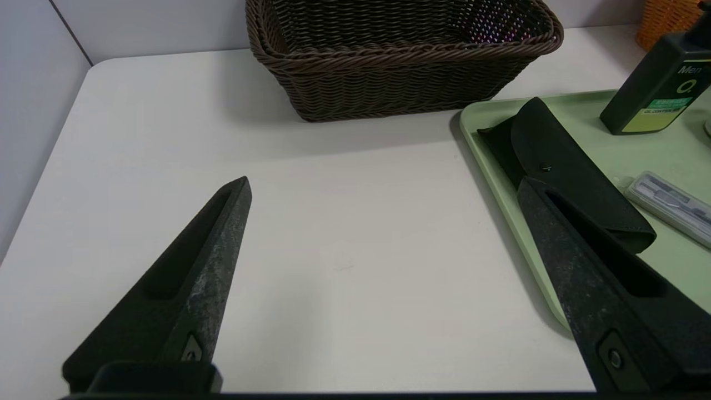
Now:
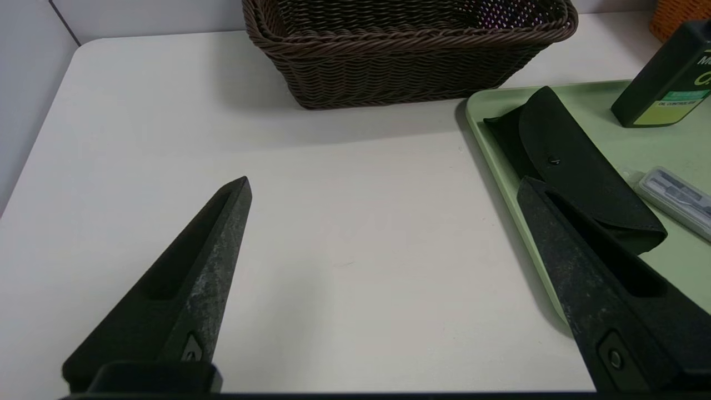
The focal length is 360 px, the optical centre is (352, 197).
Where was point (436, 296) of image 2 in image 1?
[434, 298]
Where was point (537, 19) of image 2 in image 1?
[526, 33]
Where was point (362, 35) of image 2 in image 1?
[360, 51]
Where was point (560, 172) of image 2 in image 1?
[551, 177]
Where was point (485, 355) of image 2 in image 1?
[482, 354]
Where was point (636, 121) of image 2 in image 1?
[624, 128]
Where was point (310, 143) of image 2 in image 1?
[311, 154]
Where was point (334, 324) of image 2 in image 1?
[335, 326]
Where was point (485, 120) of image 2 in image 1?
[479, 130]
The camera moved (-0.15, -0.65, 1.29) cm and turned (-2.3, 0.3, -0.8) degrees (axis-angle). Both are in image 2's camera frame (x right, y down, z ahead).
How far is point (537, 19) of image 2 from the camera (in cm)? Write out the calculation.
Same point in image 1: (526, 33)
Lens distortion: small
With the camera's turn undone = (526, 33) rotated by (2.3, -0.3, 0.8) degrees = (529, 18)
Disparity in x = 529 - 537 = -8 px, too small to triangulate
Depth by eye ~ 35.2 cm
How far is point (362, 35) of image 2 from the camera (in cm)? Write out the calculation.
Same point in image 1: (360, 51)
Lens distortion: small
With the camera's turn undone = (360, 51) rotated by (2.3, -0.3, 0.8) degrees = (360, 34)
Disparity in x = 360 - 362 = -2 px, too small to triangulate
Depth by eye ~ 28.6 cm
